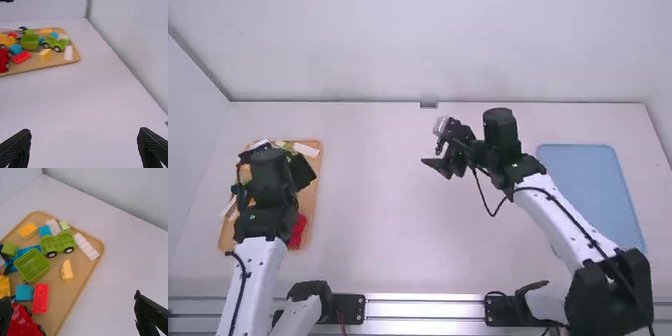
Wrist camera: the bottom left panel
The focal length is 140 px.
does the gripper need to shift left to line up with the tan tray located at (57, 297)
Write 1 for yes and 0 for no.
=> 1
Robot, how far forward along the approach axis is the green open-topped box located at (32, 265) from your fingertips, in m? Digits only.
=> 0.219
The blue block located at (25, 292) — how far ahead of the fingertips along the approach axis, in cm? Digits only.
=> 16.3
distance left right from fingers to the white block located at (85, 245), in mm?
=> right: 36
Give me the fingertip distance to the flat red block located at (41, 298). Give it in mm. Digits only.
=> 240
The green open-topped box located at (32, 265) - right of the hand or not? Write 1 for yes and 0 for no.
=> 0
